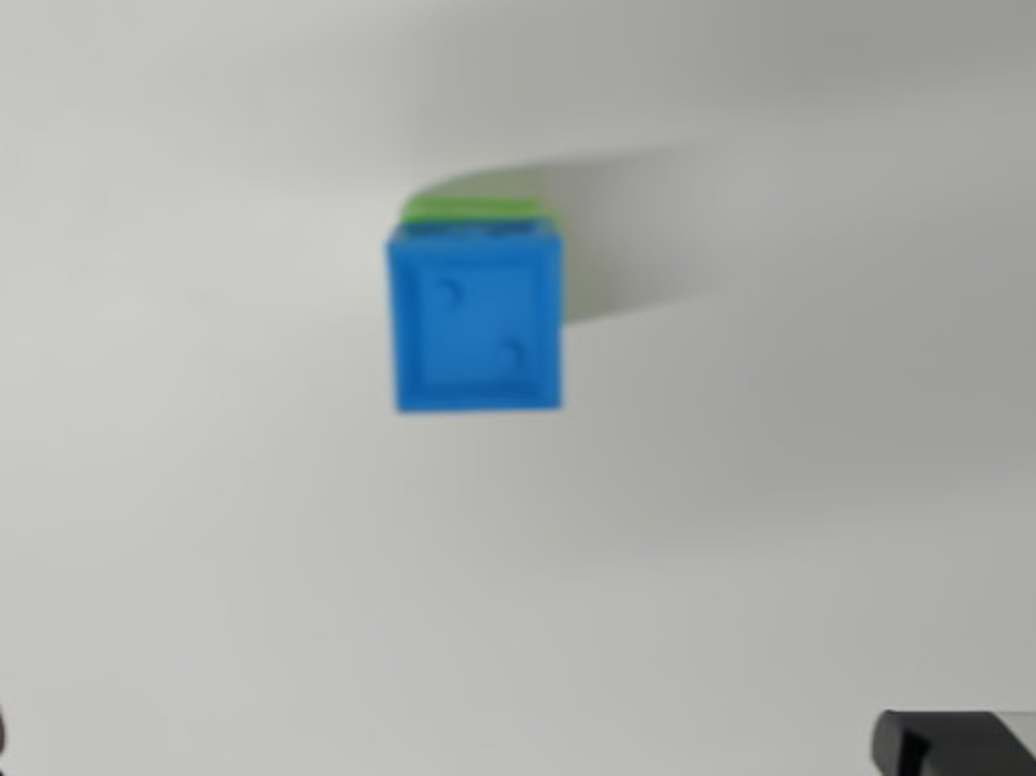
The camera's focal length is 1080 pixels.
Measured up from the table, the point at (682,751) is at 0 millimetres.
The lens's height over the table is 437 millimetres.
